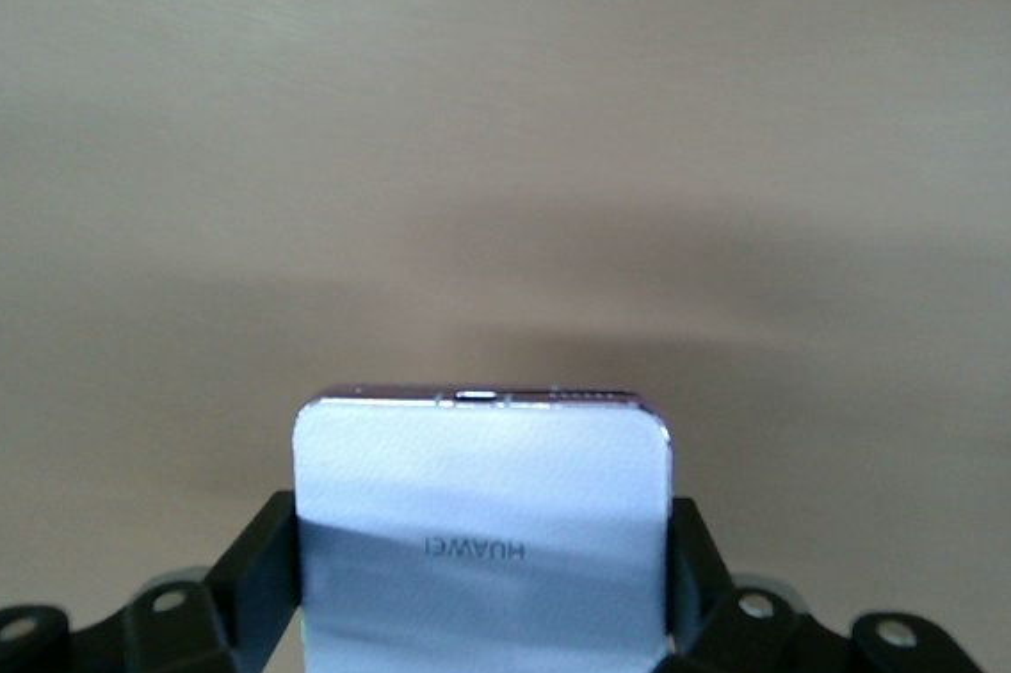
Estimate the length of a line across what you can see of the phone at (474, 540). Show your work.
Real size ≈ 7.3 cm
Edges: (299, 540), (664, 540)
Size in pixels = 664 - 299 = 365 px
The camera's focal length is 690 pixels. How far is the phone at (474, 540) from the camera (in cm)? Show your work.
Distance from the camera = focal length · real size / size in pixels = 690 · 7.3 / 365 = 13.8 cm
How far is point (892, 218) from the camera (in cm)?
25.7
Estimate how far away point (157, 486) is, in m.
0.28
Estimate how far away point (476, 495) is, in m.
0.13
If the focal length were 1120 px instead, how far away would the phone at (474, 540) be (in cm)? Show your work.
Distance from the camera = focal length · real size / size in pixels = 1120 · 7.3 / 365 = 22.4 cm
